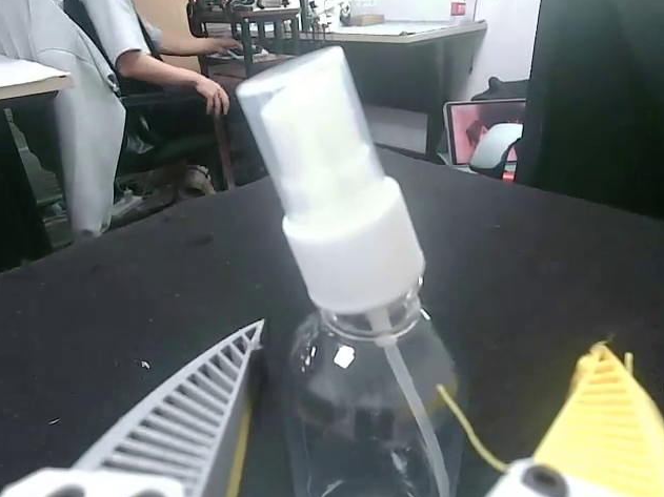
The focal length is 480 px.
Looking through the camera, the desk @ (153, 302) is about 0.268 m away.
Looking through the camera, the spot at pixel (206, 263) is about 0.303 m away.
Looking through the camera, the spot at pixel (614, 296) is about 0.269 m away.
Looking through the camera, the spot at pixel (205, 136) is about 1.324 m away.
Looking through the camera, the spot at pixel (104, 195) is about 1.097 m away.
Looking through the camera, the spot at pixel (54, 259) is about 0.310 m away.
Measured in 3D, the distance from the desk @ (153, 302) to the spot at pixel (206, 263) is 0.046 m.
The distance from the camera to the spot at pixel (100, 282) is 0.285 m.
